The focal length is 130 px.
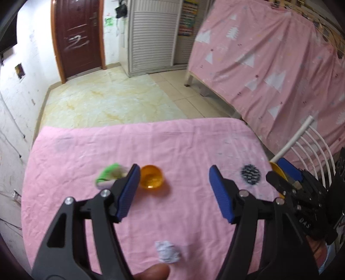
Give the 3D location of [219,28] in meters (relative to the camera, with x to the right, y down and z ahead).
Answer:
(0.497, -1.189, 1.041)

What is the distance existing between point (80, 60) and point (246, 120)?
261.8cm

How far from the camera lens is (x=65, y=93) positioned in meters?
1.44

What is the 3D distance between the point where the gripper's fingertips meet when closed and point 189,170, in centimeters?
10.9

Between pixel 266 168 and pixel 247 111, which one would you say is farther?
pixel 247 111

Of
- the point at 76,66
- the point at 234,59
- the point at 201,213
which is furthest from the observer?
the point at 76,66

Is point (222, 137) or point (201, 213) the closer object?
point (201, 213)

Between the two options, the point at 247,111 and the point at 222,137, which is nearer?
the point at 222,137

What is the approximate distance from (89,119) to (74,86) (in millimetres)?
986

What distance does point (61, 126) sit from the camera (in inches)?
43.37

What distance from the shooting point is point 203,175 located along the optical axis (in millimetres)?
230

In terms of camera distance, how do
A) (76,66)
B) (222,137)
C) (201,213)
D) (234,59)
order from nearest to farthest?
(201,213), (222,137), (234,59), (76,66)

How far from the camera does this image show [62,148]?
208 mm

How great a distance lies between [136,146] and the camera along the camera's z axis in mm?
245

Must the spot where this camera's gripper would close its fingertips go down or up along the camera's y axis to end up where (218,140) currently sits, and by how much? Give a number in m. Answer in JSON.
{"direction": "up", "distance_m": 0.024}

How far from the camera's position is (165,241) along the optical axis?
0.14 m

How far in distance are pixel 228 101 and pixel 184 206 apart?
1.34 metres

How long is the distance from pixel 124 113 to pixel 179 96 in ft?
2.39

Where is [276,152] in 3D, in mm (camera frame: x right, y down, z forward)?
(962, 153, 989)

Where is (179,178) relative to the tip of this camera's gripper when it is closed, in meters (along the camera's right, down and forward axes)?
(0.009, 0.038, 0.090)

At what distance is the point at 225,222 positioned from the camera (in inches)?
6.93

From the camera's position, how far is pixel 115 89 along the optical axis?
159.2 centimetres

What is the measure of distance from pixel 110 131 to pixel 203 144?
0.20 m

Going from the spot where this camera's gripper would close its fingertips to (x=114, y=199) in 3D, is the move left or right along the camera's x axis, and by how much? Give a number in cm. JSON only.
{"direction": "left", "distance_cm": 3.7}

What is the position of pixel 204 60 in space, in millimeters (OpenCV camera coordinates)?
(357, -899, 1375)

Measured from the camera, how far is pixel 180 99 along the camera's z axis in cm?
162.9

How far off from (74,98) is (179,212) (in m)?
1.95
